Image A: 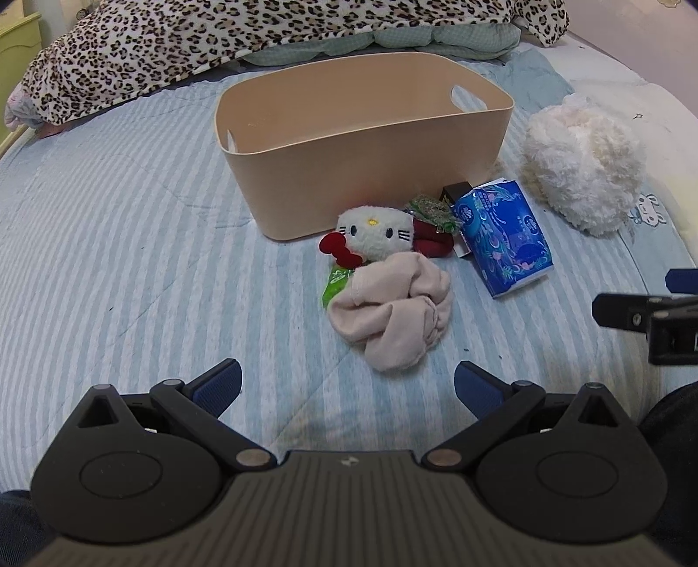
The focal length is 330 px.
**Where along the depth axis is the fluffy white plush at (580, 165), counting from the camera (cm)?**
27.1 centimetres.

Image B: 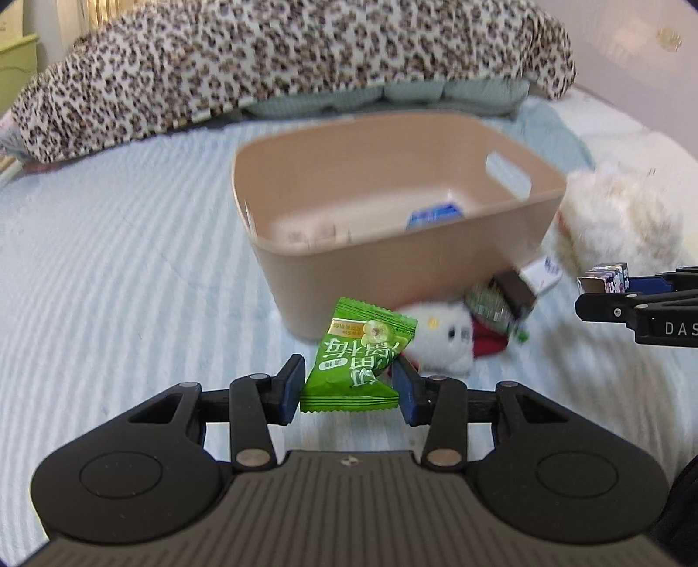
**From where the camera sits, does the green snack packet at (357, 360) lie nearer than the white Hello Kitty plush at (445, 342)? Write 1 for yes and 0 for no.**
1

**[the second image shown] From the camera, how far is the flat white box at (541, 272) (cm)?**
30.2 centimetres.

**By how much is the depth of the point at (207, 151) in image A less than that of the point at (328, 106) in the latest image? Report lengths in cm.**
21.6 centimetres.

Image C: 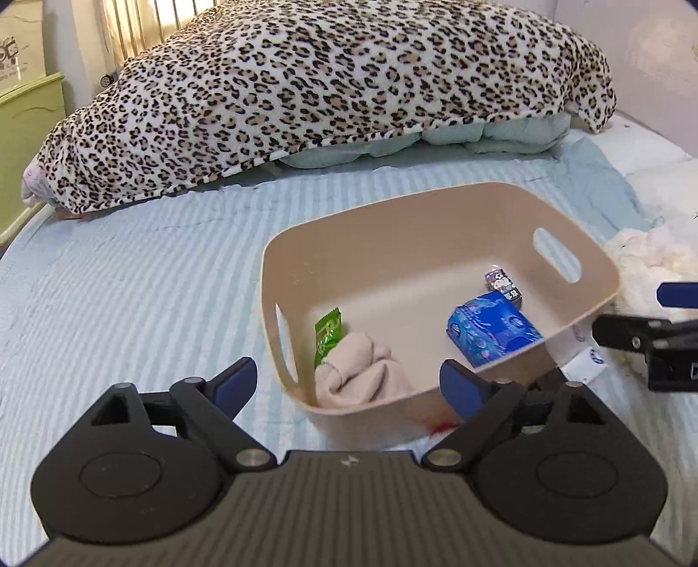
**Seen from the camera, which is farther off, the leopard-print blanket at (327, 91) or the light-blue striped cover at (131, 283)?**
The leopard-print blanket.

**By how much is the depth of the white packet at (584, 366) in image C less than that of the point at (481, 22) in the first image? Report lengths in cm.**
24.2 centimetres.

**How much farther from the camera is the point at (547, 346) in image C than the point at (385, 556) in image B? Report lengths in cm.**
15.7 centimetres.

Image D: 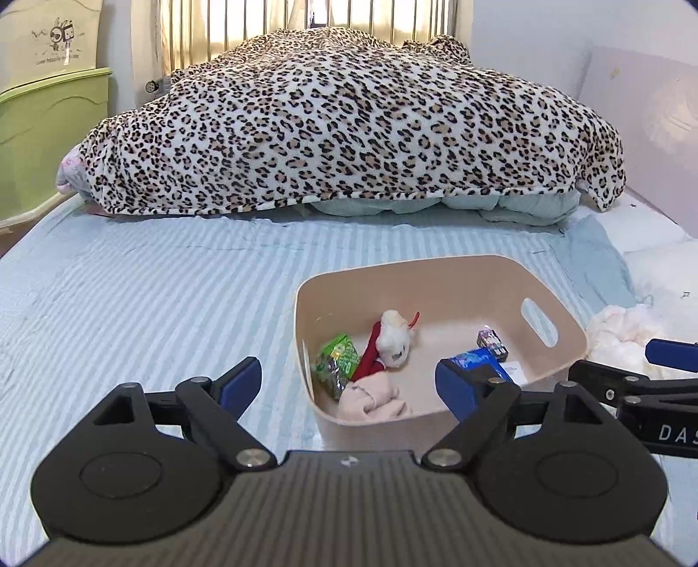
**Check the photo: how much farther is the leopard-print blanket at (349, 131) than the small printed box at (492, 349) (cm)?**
18.7 centimetres.

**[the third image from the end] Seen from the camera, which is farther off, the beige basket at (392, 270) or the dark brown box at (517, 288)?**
The dark brown box.

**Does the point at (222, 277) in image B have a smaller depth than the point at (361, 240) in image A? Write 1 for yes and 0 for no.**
0

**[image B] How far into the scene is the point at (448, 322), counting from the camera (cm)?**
22.7 centimetres.

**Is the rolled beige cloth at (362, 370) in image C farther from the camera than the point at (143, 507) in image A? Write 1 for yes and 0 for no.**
1

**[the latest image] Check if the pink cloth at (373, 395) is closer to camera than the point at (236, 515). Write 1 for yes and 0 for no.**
0

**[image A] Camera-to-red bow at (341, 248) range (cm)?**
27.2 centimetres.

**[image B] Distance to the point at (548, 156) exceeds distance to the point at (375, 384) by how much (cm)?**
40.5 centimetres.

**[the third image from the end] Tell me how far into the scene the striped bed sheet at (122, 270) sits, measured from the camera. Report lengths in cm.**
30.8 centimetres.

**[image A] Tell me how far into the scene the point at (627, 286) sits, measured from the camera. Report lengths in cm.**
27.4 centimetres.

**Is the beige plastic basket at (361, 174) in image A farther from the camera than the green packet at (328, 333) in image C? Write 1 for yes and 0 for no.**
0

